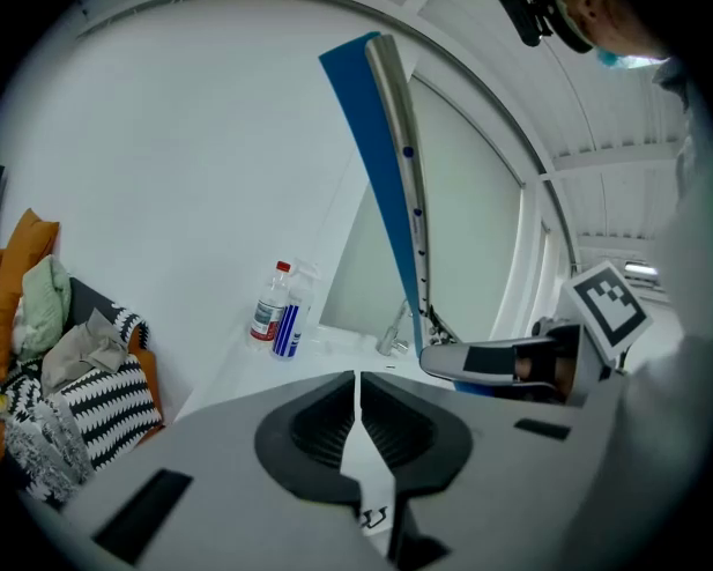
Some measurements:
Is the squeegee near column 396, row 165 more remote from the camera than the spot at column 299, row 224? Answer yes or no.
no
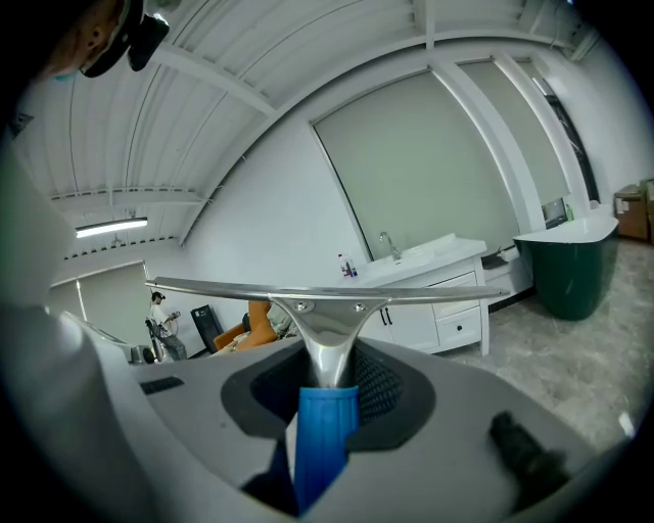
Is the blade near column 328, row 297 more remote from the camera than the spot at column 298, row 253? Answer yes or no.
no
